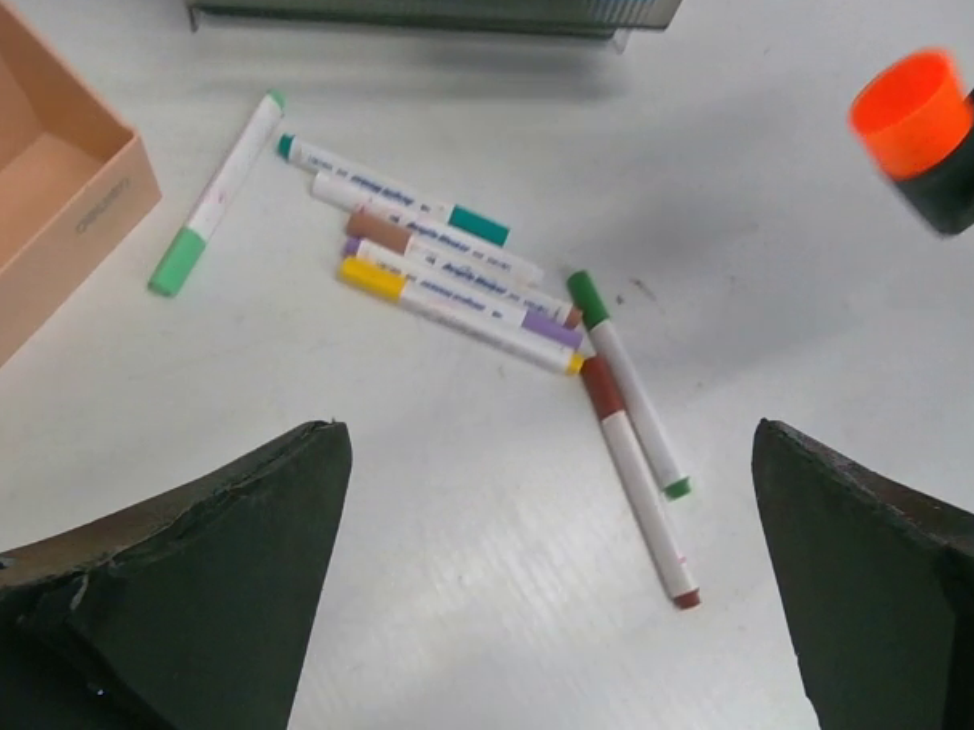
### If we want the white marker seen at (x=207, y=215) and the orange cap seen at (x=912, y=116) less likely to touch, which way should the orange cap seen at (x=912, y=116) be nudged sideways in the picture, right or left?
Right.

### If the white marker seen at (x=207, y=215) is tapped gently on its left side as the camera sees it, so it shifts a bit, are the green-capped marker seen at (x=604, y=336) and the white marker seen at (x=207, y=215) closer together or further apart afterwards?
Closer together.

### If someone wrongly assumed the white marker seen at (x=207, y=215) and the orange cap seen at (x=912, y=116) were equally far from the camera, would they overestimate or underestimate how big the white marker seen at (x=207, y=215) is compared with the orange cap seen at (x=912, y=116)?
Underestimate.

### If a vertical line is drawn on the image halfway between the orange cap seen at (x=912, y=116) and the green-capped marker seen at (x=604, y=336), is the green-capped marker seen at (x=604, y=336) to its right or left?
Left.

